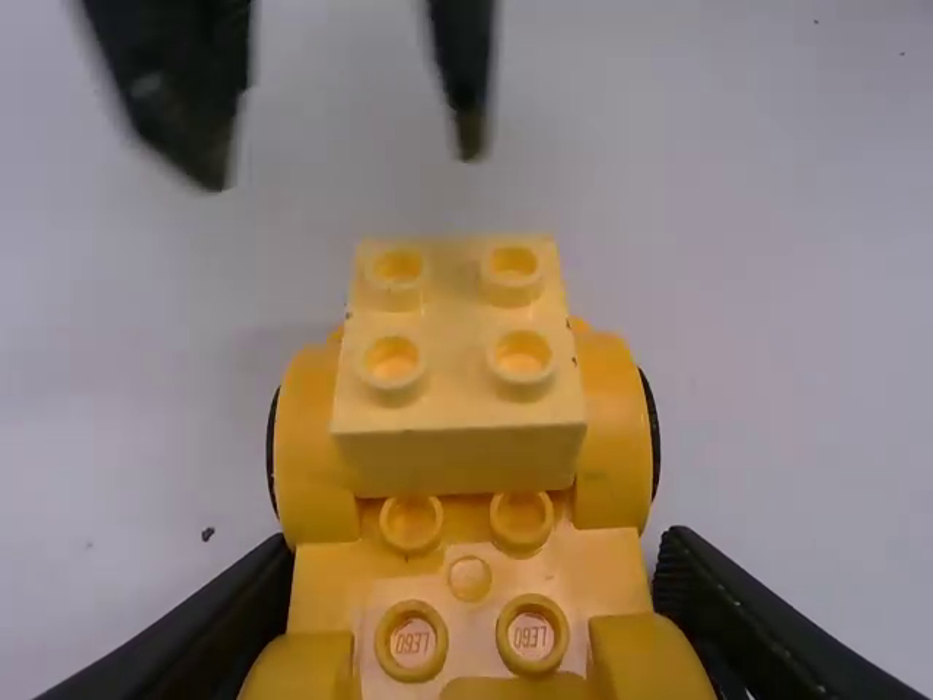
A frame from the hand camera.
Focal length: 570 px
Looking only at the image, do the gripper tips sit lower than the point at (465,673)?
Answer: no
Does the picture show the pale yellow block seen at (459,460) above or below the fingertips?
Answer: above
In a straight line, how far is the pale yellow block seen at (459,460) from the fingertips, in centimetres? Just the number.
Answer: 2.8
